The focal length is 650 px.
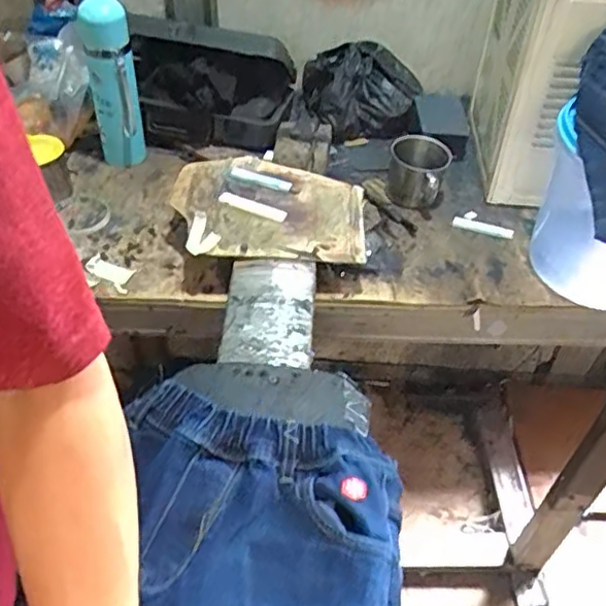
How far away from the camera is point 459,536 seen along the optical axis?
1397 mm

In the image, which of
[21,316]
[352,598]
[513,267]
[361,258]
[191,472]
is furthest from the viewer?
[513,267]

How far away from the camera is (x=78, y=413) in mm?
358

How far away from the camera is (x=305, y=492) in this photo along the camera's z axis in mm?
540

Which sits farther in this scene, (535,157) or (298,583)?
(535,157)

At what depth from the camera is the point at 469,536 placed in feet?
4.562

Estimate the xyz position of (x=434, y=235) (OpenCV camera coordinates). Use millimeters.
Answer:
(173, -89, 850)

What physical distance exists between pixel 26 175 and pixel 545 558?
4.519 feet

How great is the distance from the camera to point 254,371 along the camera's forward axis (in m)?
0.635

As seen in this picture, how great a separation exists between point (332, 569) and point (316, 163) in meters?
0.588

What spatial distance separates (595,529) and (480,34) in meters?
1.071

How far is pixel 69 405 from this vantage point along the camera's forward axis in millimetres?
355

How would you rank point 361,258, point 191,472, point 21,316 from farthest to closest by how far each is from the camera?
point 361,258
point 191,472
point 21,316

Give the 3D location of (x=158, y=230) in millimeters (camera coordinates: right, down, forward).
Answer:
(-193, -97, 862)

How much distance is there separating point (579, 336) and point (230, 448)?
49.8 cm

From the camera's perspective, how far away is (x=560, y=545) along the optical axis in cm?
137.1

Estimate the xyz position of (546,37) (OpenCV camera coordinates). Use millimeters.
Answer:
(277, -302, 736)

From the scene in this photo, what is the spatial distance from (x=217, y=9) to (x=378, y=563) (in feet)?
3.135

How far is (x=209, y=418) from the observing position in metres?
0.586

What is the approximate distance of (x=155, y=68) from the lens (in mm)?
954

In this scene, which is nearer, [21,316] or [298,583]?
[21,316]

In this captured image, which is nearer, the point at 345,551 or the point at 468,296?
the point at 345,551

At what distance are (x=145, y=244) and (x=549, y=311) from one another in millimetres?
519
